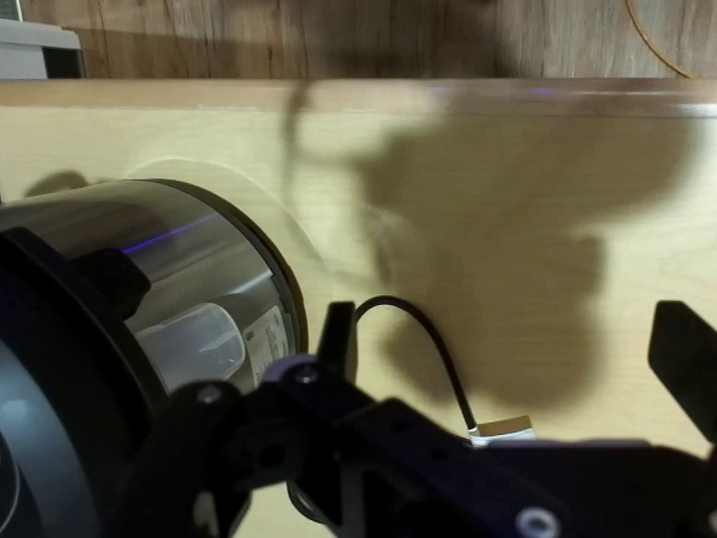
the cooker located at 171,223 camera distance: 41.1 cm.
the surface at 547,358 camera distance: 43.9 cm.
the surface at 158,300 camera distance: 34.3 cm.
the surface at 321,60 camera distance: 128.3 cm.
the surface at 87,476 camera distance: 27.6 cm.
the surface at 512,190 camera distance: 41.1 cm.
